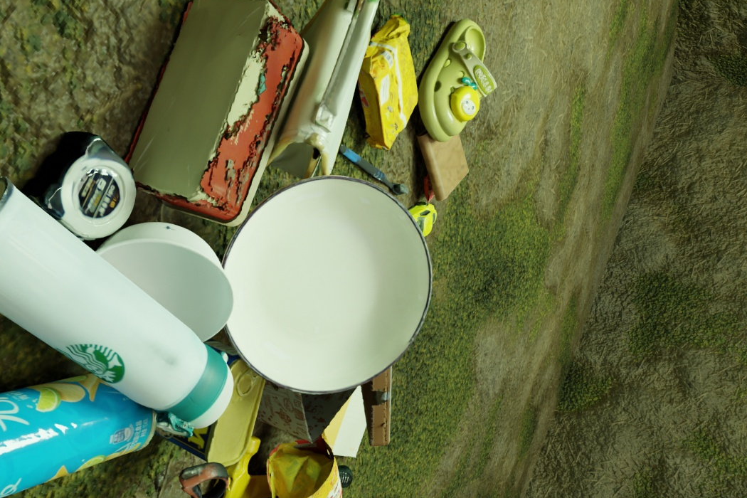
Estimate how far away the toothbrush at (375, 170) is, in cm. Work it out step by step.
Opposite edges: (339, 149), (406, 194)
Actual size across the view ~ 10.2 cm
Apparent size = sqrt((406 - 339)**2 + (194 - 149)**2) = 81 px
Focal length ~ 650 px
Depth = focal length * actual size / apparent size = 650 * 10.2 / 81 = 81.9 cm
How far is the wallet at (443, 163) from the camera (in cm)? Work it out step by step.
Opposite edges: (425, 134), (445, 198)
Actual size across the view ~ 10.0 cm
Apparent size = sqrt((445 - 425)**2 + (198 - 134)**2) = 67 px
Depth = focal length * actual size / apparent size = 650 * 10.0 / 67 = 97.0 cm
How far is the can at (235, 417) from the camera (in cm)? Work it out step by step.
Opposite edges: (255, 372), (197, 456)
Actual size across the view ~ 9.3 cm
Apparent size = sqrt((255 - 197)**2 + (456 - 372)**2) = 102 px
Depth = focal length * actual size / apparent size = 650 * 9.3 / 102 = 59.3 cm
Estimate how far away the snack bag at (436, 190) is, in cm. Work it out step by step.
Opposite edges: (423, 183), (457, 183)
Actual size across the view ~ 5.2 cm
Apparent size = 457 - 423 = 34 px
Depth = focal length * actual size / apparent size = 650 * 5.2 / 34 = 99.4 cm
